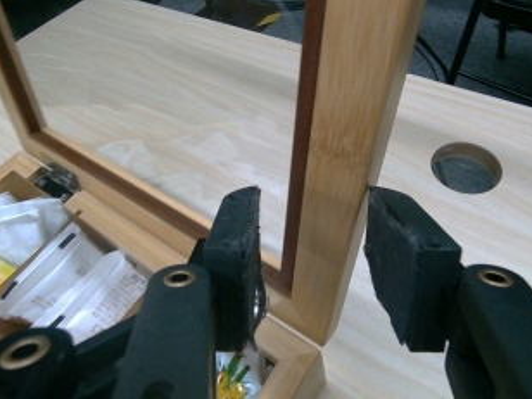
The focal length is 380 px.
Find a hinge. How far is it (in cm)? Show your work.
Position in the image: (56, 180)
Edges: (50, 195), (65, 170)
Span in pixels = √((65 - 50)² + (195 - 170)²) = 29 px
True span ≈ 1.8 cm
Distance = focal length · true span / span in pixels = 380 · 1.8 / 29 = 23.6 cm
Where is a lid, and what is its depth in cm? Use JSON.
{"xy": [320, 149], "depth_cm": 10.3}
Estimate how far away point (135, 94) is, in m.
0.387
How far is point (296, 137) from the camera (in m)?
0.105
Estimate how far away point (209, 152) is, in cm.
32.5
